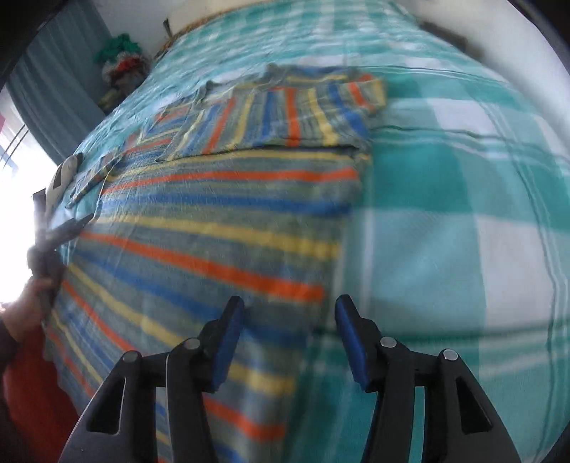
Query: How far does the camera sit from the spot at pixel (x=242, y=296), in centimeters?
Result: 12.0 centimeters
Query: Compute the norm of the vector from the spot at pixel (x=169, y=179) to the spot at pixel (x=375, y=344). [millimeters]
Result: 213 millimeters
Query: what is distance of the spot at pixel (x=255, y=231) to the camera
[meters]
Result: 0.134 meters
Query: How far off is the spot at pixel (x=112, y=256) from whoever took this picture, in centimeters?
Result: 16.3 centimeters
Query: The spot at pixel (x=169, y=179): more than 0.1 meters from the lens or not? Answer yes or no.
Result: yes
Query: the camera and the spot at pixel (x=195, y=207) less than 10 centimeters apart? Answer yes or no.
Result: no
